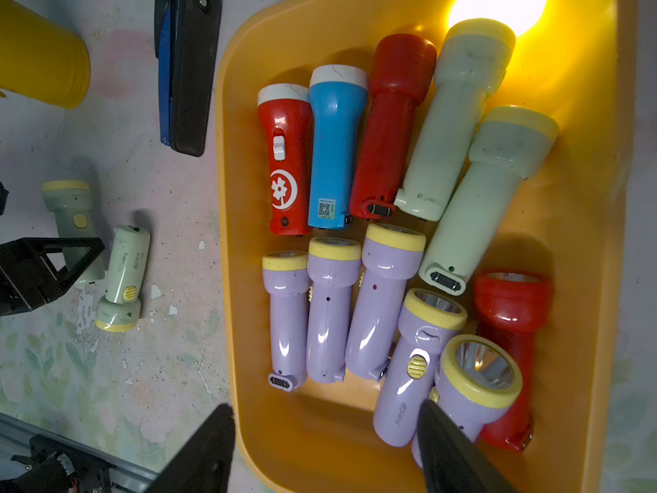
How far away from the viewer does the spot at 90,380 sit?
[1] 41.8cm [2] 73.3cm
[1]

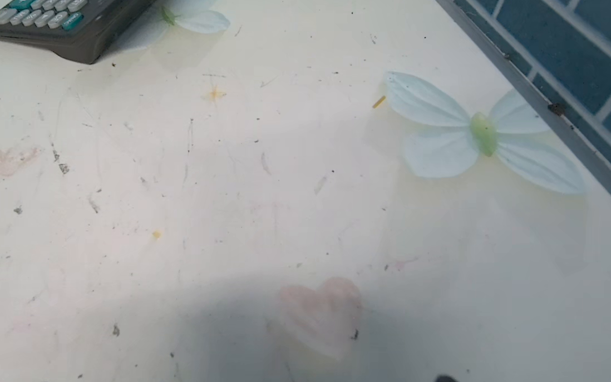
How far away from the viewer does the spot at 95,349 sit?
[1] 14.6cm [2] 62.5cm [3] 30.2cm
[1]

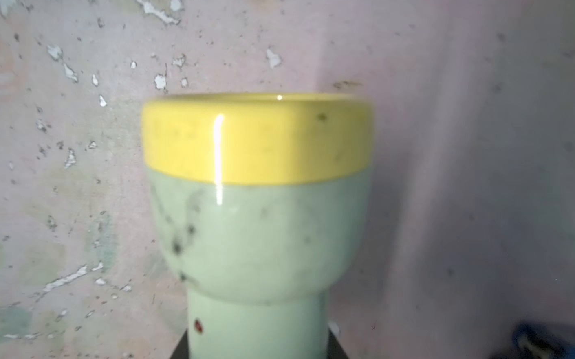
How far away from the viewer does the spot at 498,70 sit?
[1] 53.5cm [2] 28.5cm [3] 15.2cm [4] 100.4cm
[3]

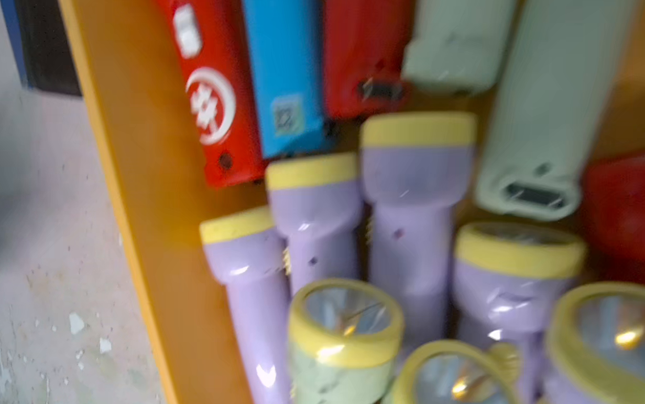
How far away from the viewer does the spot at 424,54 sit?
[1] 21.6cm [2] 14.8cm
[2]

